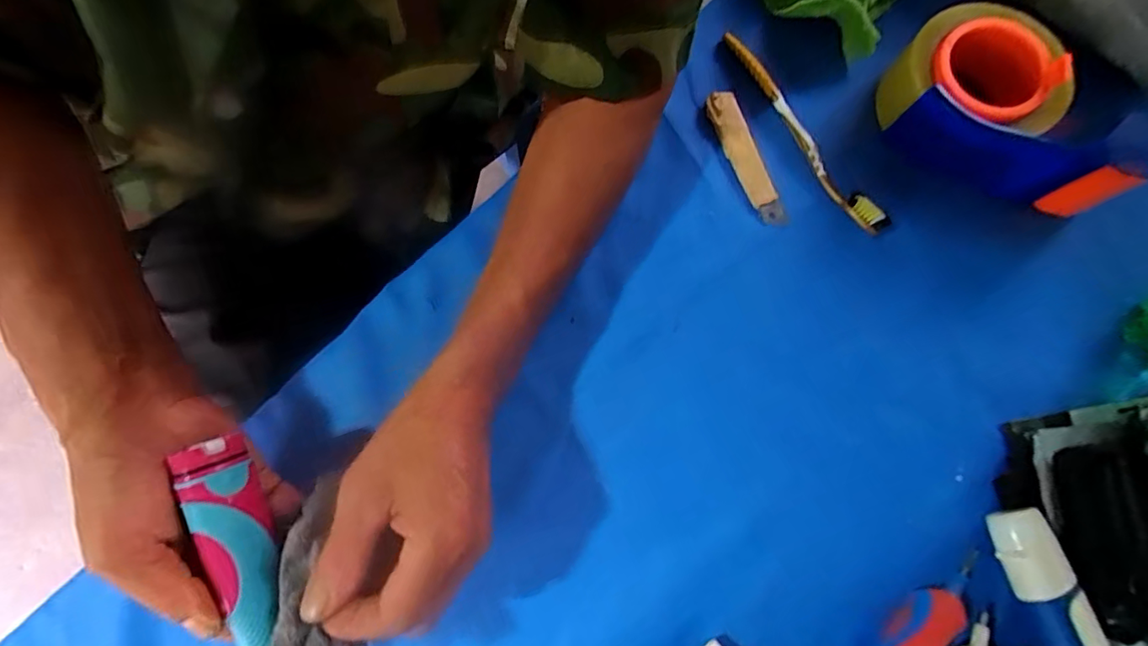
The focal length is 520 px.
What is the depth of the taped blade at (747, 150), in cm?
38.2
